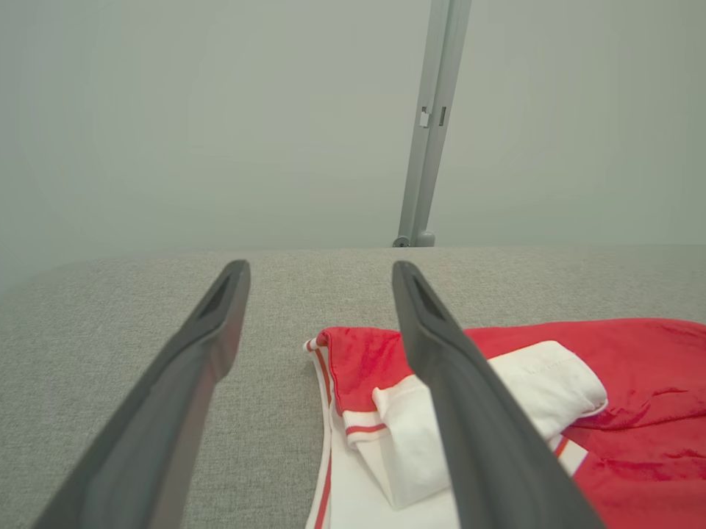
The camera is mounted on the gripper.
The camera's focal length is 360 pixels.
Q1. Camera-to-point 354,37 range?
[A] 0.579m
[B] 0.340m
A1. A

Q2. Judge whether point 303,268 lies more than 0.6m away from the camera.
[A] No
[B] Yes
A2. A

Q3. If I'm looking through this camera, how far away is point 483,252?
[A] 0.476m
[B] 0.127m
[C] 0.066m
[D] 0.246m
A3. A

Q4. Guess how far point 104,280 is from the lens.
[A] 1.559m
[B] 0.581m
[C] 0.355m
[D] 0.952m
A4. C

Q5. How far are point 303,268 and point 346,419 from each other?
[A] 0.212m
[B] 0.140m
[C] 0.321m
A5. A

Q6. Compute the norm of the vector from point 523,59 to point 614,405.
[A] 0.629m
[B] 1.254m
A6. A

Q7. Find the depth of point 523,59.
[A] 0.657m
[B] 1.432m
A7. A

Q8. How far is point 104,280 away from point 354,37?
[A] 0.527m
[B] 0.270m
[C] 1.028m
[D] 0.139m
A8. A

